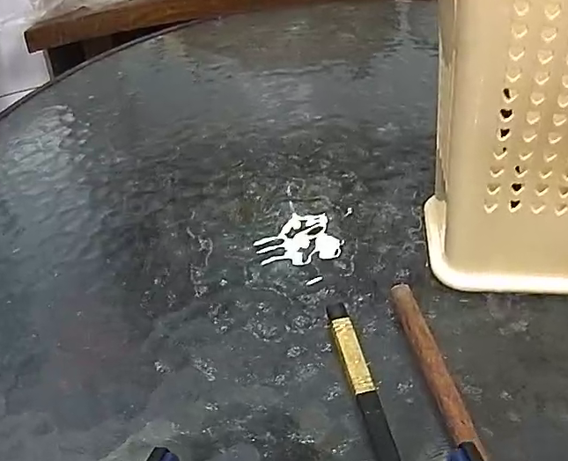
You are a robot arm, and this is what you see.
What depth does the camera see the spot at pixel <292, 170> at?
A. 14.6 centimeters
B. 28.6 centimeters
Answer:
B
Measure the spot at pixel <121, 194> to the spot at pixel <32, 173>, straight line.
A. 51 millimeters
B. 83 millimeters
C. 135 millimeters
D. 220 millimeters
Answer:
B
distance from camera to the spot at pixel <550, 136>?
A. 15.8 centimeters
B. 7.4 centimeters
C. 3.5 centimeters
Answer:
A
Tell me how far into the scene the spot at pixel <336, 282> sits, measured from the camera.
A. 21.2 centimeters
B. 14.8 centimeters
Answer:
A
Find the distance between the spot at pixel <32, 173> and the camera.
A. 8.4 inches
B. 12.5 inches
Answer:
B
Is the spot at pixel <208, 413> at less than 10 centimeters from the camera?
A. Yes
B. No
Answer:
B
